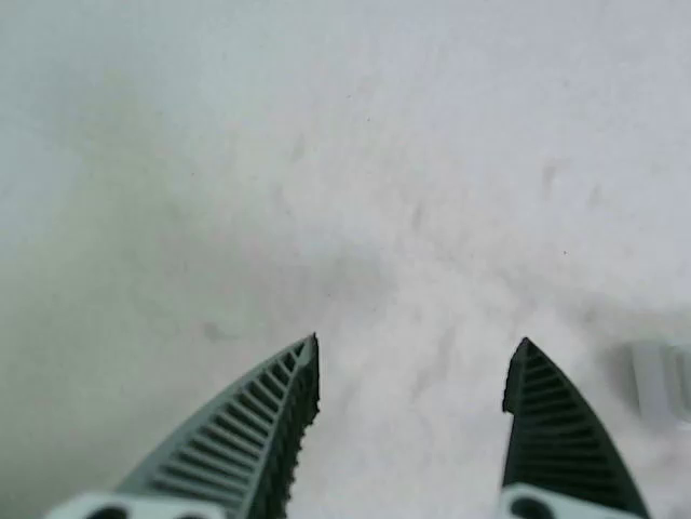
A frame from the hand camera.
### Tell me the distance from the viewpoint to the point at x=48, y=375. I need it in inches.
6.9 in

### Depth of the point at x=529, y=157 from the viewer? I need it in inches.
7.5 in

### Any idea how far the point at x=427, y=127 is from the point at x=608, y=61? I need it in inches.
3.1 in

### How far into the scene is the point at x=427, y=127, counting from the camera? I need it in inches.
7.6 in

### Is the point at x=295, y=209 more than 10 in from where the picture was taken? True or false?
false

